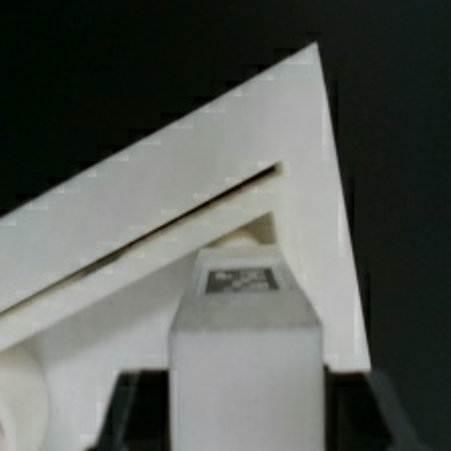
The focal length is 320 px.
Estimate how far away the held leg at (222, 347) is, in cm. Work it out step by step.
Real size ≈ 2.9 cm
Edge pixels: (170, 347), (321, 347)
Size in the image = 321 − 170 = 151 px
Distance = focal length × real size ÷ size in the image = 320 × 2.9 ÷ 151 = 6.1 cm
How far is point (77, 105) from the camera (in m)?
0.15
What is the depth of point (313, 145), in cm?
11.9
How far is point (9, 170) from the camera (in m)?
0.15
